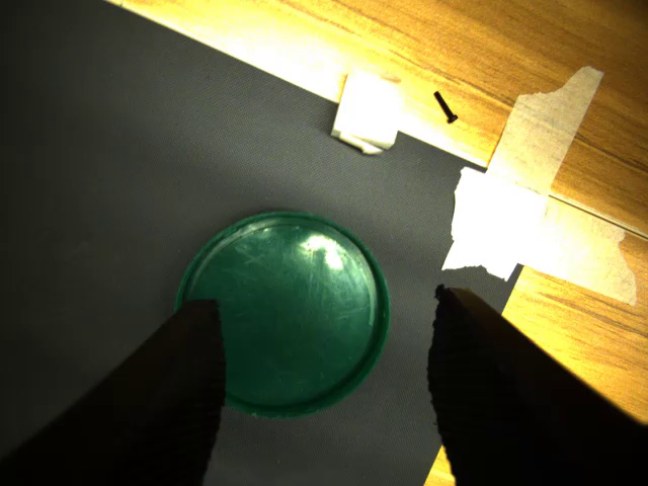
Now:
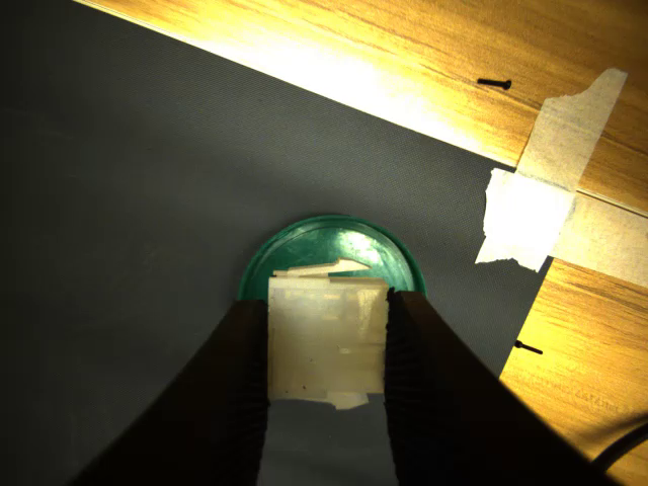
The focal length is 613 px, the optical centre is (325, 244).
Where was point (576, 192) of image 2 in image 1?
[548, 197]
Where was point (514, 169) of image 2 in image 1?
[485, 169]
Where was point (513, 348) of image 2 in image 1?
hidden
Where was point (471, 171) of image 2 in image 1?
[439, 170]
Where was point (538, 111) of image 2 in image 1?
[510, 108]
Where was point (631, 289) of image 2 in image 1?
[601, 300]
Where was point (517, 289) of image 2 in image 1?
[485, 299]
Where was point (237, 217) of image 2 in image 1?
[178, 211]
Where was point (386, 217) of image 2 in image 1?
[346, 216]
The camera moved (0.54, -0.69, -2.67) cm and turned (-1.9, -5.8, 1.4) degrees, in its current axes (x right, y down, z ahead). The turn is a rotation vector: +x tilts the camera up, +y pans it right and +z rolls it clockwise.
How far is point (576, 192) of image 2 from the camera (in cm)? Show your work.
Same point in image 1: (548, 197)
Lens distortion: small
Without the rotation = (548, 197) rotated by (1.9, 5.8, -1.4) degrees = (621, 167)
Parallax in x = 621 - 576 = 45 px
Pixels from centre = 621 - 325 = 296 px
Depth = (focal length * move right - pixels from centre * move ahead) / parallax = (613 * 0.54 - 296 * (-2.67)) / 45 = (331.02 - (-790.32)) / 45 = 1121.34 / 45 = 24.9 cm
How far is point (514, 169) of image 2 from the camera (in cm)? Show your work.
Same point in image 1: (485, 169)
Lens distortion: small
Without the rotation = (485, 169) rotated by (1.9, 5.8, -1.4) degrees = (552, 141)
Parallax in x = 552 - 514 = 38 px
Pixels from centre = 552 - 325 = 227 px
Depth = (focal length * move right - pixels from centre * move ahead) / parallax = (613 * 0.54 - 227 * (-2.67)) / 38 = (331.02 - (-606.09)) / 38 = 937.11 / 38 = 24.7 cm
